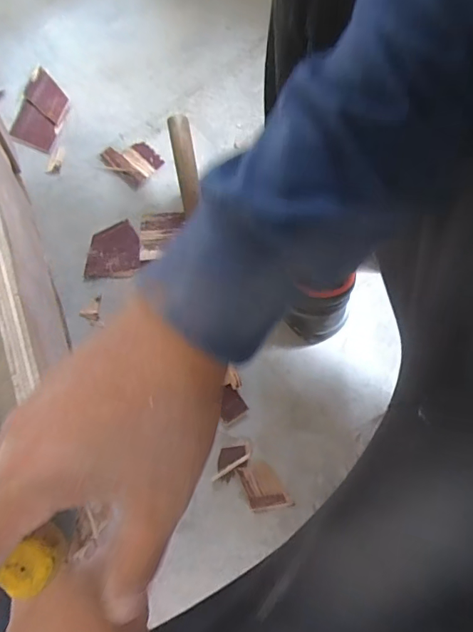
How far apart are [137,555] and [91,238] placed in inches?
22.06

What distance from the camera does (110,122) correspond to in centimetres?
74.6

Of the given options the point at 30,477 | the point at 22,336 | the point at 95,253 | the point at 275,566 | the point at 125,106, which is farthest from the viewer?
the point at 125,106

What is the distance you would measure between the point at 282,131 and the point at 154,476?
146mm

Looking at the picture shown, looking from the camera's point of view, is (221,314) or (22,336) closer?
(221,314)

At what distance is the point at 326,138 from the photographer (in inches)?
6.63

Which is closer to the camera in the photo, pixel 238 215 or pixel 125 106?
pixel 238 215

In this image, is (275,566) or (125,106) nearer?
(275,566)

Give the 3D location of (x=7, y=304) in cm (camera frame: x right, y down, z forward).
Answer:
(-18.3, -0.9, 35.8)

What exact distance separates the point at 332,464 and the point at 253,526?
0.137 meters

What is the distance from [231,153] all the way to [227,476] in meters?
0.503

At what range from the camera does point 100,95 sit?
0.765 meters

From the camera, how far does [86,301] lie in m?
0.651

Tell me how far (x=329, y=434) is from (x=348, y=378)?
83 mm

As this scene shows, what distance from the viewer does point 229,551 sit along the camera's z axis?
1.879ft

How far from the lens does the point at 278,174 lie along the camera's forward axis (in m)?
0.169

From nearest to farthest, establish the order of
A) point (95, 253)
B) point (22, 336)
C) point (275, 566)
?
point (275, 566)
point (22, 336)
point (95, 253)

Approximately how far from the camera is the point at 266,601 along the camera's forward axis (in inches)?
11.54

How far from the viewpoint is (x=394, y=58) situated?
168 mm

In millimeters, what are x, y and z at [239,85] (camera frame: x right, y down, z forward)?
(6, -401, 781)

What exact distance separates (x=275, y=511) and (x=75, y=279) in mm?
427

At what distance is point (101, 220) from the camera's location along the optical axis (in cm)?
68.7

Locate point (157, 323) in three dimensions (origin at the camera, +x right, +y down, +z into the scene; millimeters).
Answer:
(-31, 3, 177)
